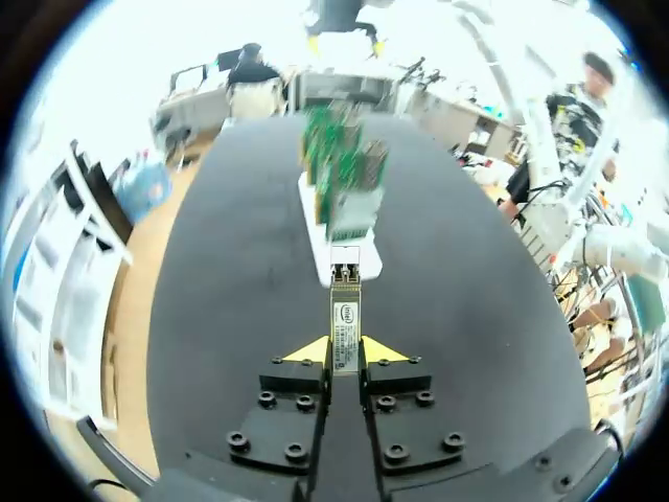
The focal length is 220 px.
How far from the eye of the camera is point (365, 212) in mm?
234

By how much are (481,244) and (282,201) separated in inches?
14.19

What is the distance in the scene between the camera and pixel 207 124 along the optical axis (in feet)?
7.410

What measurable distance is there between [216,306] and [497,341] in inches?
14.64

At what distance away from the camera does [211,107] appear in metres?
2.076

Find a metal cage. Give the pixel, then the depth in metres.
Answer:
[352,214], 0.231 metres

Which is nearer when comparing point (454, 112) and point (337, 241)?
point (337, 241)

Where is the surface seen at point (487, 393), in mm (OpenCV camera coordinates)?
(177, 171, 189)

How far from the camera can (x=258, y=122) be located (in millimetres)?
580

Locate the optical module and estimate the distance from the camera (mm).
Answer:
(345, 314), 109 mm

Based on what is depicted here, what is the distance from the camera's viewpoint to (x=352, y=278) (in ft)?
0.369

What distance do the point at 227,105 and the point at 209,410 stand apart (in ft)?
10.810

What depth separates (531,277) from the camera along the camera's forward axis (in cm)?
30.8

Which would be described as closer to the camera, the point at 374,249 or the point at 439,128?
the point at 374,249

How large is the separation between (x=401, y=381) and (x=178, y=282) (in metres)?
0.307

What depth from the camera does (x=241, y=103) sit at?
1.382 m

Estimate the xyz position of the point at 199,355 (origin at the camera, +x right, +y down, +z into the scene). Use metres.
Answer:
(-0.167, 0.114, 0.192)

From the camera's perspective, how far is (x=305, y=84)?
210.5 cm

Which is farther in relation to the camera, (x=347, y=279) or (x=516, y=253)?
(x=516, y=253)
